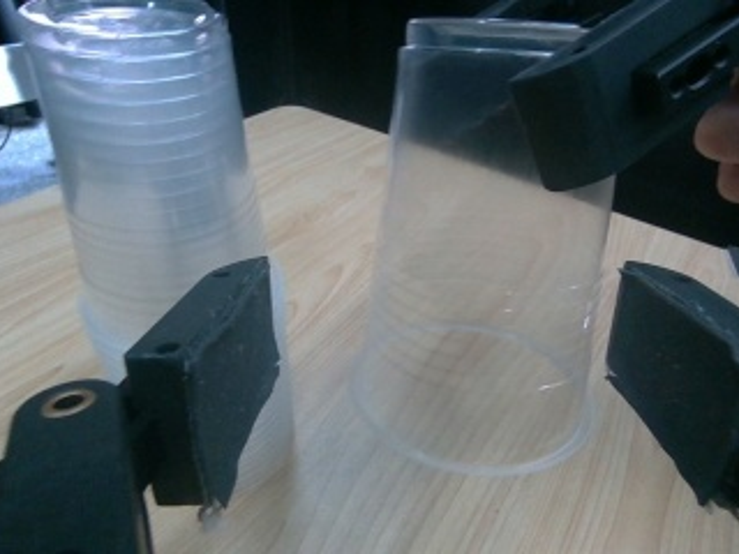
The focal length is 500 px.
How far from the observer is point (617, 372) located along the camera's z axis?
0.323ft

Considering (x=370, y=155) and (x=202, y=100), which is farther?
(x=370, y=155)

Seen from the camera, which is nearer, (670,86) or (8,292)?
(670,86)

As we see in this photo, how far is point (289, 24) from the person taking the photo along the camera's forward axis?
1.389 m

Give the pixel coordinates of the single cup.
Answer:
[486,312]

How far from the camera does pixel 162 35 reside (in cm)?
12.7

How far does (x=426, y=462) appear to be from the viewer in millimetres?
239

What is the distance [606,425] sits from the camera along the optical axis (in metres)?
0.257

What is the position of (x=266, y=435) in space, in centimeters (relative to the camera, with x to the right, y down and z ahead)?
(-4.3, 6.8, 21.6)

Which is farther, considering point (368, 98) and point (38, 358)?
point (368, 98)

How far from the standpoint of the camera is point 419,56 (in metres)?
0.100

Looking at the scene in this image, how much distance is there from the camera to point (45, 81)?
12.9 cm

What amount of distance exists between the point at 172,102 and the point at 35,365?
0.213 m

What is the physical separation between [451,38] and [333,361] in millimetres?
216

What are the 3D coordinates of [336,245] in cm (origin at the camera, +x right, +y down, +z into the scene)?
(-2.4, -2.4, 38.0)

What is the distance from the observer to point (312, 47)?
56.13 inches

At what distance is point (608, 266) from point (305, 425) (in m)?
0.265
